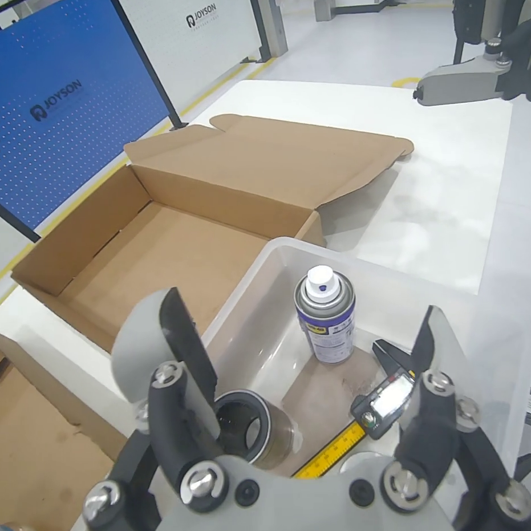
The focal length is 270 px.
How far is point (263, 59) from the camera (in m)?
2.895
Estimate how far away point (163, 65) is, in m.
2.103
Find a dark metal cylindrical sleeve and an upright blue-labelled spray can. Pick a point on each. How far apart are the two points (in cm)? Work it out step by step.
Dark metal cylindrical sleeve: at (245, 426), depth ≈ 20.1 cm
Upright blue-labelled spray can: at (324, 319), depth ≈ 18.2 cm
Offset across the image ≈ 9.9 cm
Depth offset = 20.1 - 18.2 = 1.9 cm
Total distance = √(offset across the image² + depth offset²) = √(9.9² + 1.9²) = 10.1 cm
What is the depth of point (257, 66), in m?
2.789
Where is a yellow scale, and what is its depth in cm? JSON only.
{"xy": [383, 397], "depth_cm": 22.7}
